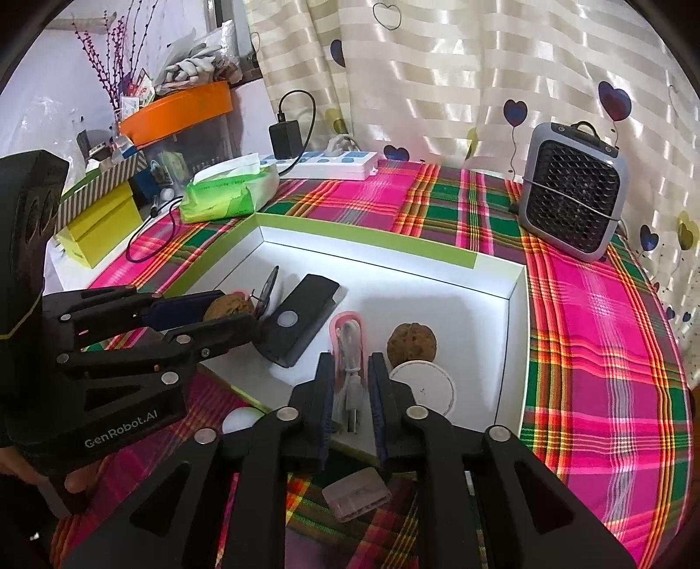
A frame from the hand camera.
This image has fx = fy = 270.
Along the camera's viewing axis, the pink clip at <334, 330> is 159 millimetres out.
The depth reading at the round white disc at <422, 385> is 114 millimetres.
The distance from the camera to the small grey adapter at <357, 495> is 87 millimetres.
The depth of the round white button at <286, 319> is 162 millimetres.
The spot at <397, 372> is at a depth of 121 millimetres.
